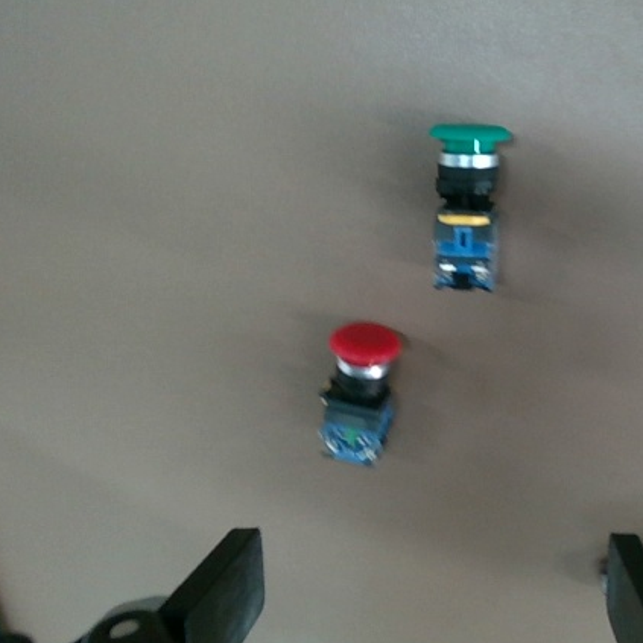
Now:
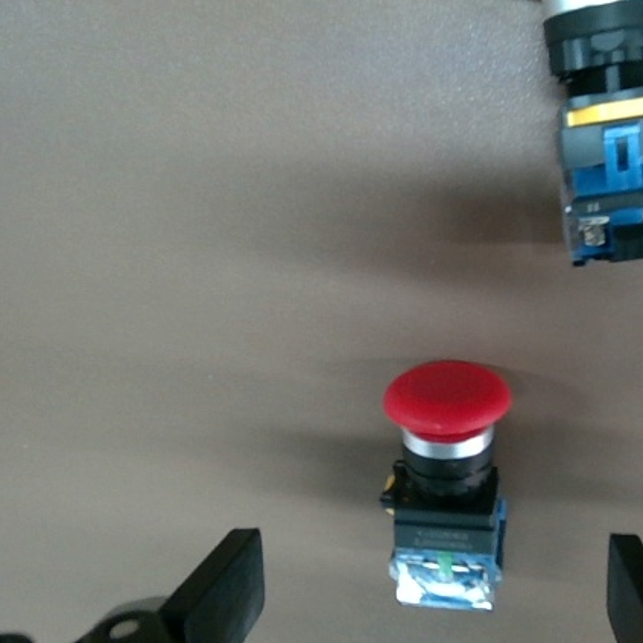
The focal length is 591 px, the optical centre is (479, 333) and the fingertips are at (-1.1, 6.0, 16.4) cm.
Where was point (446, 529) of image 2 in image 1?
[353, 415]
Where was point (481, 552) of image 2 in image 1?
[371, 432]
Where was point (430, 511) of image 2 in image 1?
[347, 403]
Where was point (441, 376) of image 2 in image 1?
[363, 332]
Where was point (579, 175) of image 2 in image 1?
[441, 244]
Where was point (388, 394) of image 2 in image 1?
[331, 337]
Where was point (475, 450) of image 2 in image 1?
[376, 376]
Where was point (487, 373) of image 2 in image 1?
[390, 334]
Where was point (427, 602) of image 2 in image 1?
[337, 457]
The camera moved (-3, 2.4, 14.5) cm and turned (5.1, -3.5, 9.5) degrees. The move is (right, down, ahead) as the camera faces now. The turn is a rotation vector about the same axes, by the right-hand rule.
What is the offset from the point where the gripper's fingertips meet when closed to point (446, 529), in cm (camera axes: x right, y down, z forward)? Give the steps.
In image 1: (353, 415)
Lens distortion: small
With the camera's turn undone = (353, 415) rotated by (-5.1, 3.5, -9.5) degrees = (408, 485)
Shift in y = 485 − 529 = -44 px
Pixels from centre = 485 − 333 = 152 px
Depth = (focal length × move down − pixels from centre × move ahead) ÷ shift = (591 × 2.4 − 152 × 14.5) ÷ (-44) = (1418.4 − 2204) ÷ (-44) = -785.6 ÷ (-44) = 17.9 cm
Right of the camera = (x − centre x) × depth ÷ focal length = (446 − 479) × 17.9 ÷ 591 = -1.0 cm
Down from the camera = (y − centre y) × depth ÷ focal length = (529 − 333) × 17.9 ÷ 591 = 5.9 cm
From the fingertips = (right, down, depth) − fingertips = (-1.0, 5.9, 17.9) − (-1.1, 6.0, 16.4) = (0.1, -0.1, 1.5) cm
Between the fingers? maybe
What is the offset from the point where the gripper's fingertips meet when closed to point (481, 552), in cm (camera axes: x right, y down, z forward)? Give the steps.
In image 1: (371, 432)
Lens distortion: small
With the camera's turn undone = (371, 432) rotated by (-5.1, 3.5, -9.5) degrees = (428, 500)
Shift in x = 428 − 481 = -53 px
Pixels from centre = 428 − 479 = -51 px
Depth = (focal length × move right − pixels from centre × move ahead) ÷ shift = (591 × (-3) − (-51) × 14.5) ÷ (-53) = (-1773 − (-739.5)) ÷ (-53) = -1033.5 ÷ (-53) = 19.5 cm
Right of the camera = (x − centre x) × depth ÷ focal length = (481 − 479) × 19.5 ÷ 591 = 0.1 cm
Down from the camera = (y − centre y) × depth ÷ focal length = (552 − 333) × 19.5 ÷ 591 = 7.2 cm
From the fingertips = (right, down, depth) − fingertips = (0.1, 7.2, 19.5) − (-1.1, 6.0, 16.4) = (1.2, 1.2, 3.1) cm
Between the fingers? no
